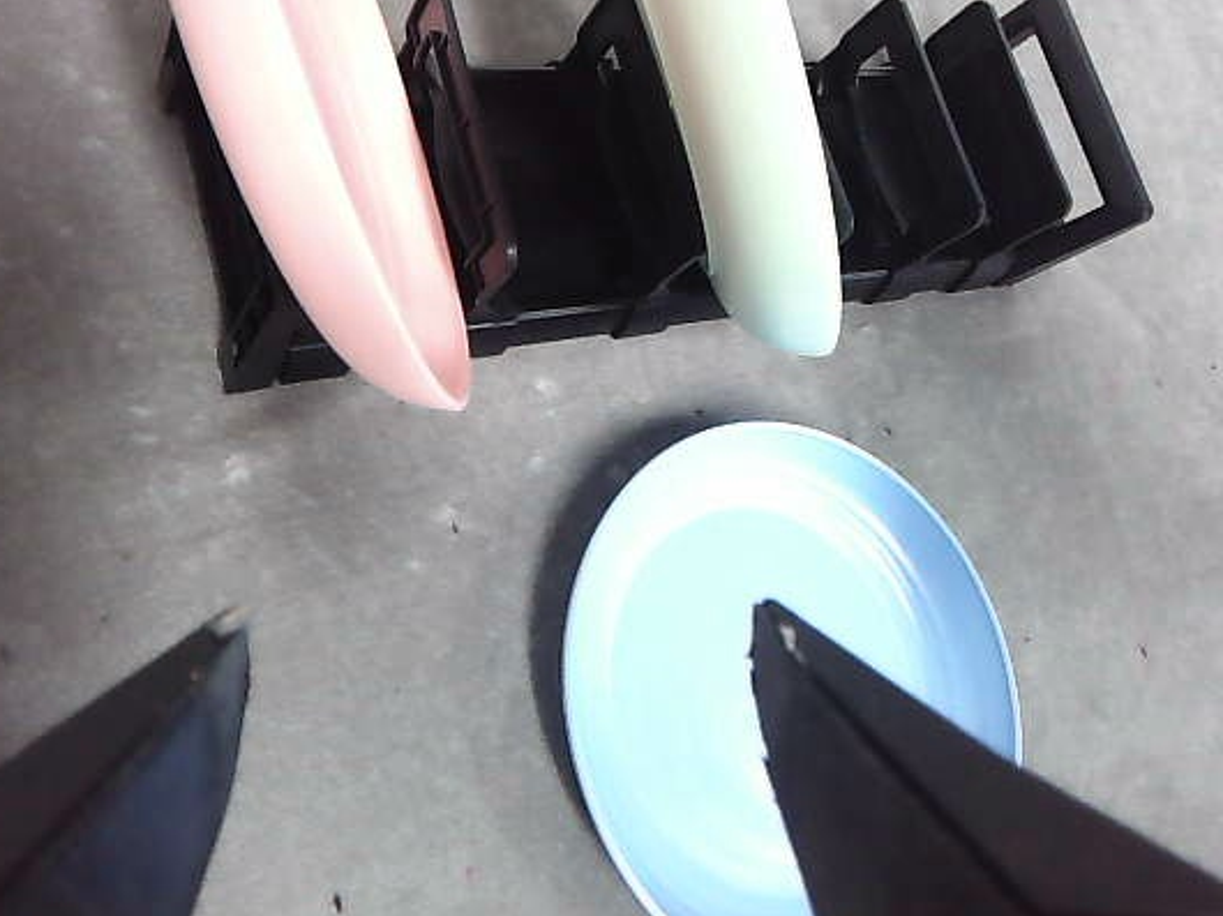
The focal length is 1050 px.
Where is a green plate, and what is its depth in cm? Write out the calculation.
Position in the image: (725, 86)
Edge pixels: (673, 107), (803, 68)
Apparent size = √((803 - 673)² + (107 - 68)²) = 136 px
Physical size ≈ 4.0 cm
Distance from the camera = focal length × physical size / apparent size = 1050 × 4.0 / 136 = 30.9 cm
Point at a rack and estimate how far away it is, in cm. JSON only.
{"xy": [557, 176], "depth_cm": 42.4}
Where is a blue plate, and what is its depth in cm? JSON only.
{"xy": [704, 640], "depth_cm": 39.5}
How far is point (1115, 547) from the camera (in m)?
0.502
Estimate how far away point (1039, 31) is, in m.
0.499
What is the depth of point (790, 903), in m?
0.368
